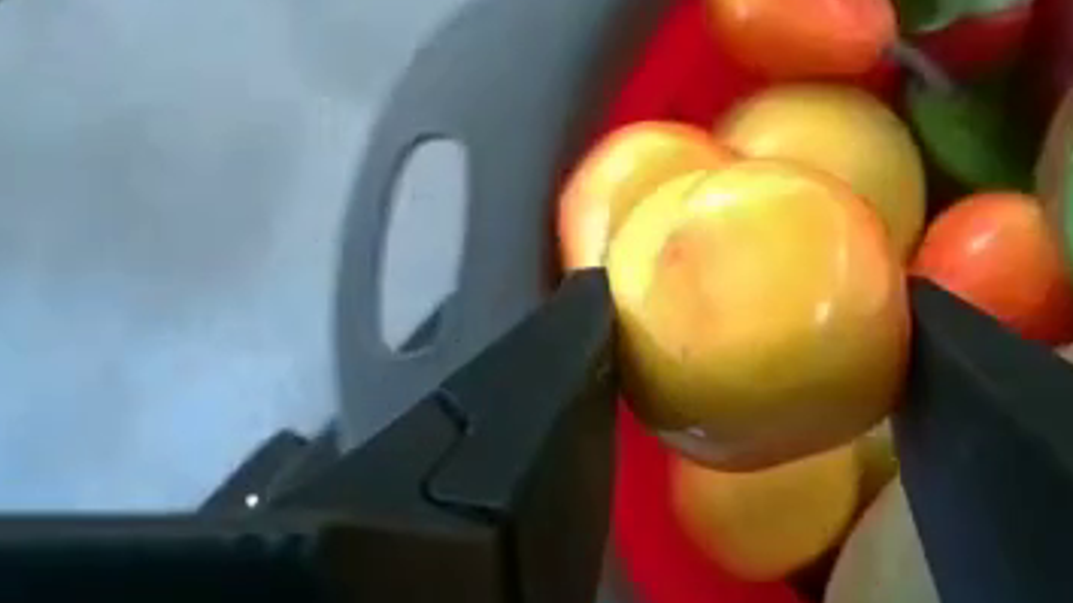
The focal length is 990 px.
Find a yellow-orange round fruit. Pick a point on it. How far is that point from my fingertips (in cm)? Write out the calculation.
Where the fingertips would meet: pixel (755, 337), depth ~ 11.0 cm
Yellow-orange round fruit: pixel (756, 307), depth ~ 9.0 cm
Ahead = object depth - fingertip depth = 9.0 - 11.0 = -2.0 cm
Right of the fingertips ~ -0.2 cm
Down from the fingertips ~ -0.6 cm
Straight-line distance = sqrt(ahead**2 + right**2 + down**2) = sqrt((-2.0)**2 + (-0.2)**2 + (-0.6)**2) = 2.1 cm
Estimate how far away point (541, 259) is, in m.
0.143
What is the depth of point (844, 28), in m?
0.164
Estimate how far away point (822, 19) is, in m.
0.164
